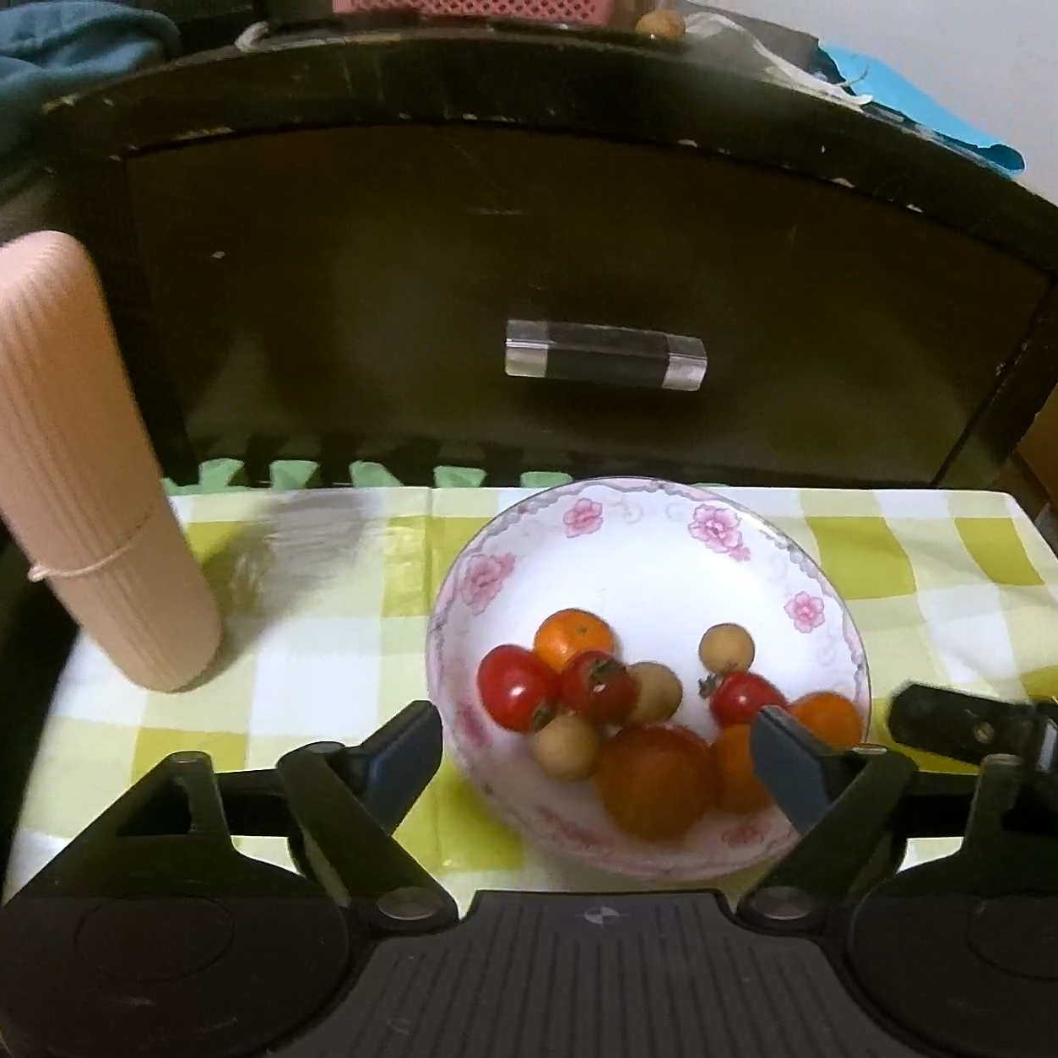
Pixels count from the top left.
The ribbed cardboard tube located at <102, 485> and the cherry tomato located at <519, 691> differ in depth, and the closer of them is the ribbed cardboard tube.
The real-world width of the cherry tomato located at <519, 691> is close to 3.3 centimetres.
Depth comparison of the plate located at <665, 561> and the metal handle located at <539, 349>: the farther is the plate.
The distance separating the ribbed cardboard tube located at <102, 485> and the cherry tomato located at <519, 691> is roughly 16.0 centimetres.
